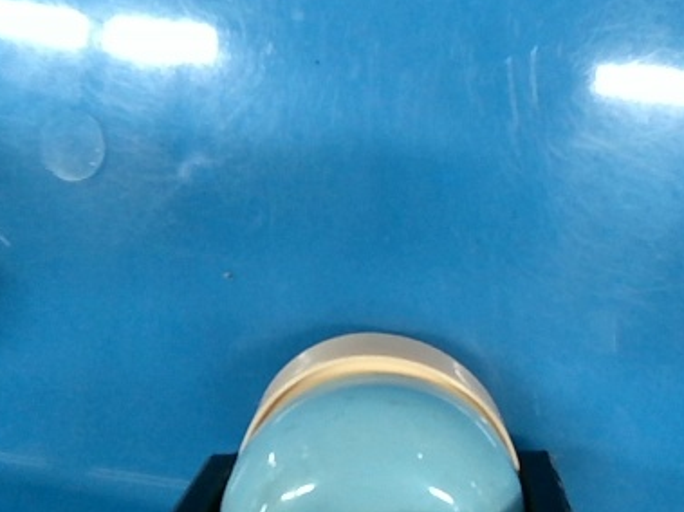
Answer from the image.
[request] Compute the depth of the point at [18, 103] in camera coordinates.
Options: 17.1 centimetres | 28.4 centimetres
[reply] 17.1 centimetres
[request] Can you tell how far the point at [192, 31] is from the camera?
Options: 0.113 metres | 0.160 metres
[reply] 0.160 metres
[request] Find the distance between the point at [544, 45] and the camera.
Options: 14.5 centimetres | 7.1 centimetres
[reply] 14.5 centimetres
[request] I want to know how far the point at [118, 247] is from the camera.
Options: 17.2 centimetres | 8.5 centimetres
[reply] 17.2 centimetres
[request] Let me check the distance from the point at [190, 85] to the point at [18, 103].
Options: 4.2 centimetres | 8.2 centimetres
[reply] 4.2 centimetres
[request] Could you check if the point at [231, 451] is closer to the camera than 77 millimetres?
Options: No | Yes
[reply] No
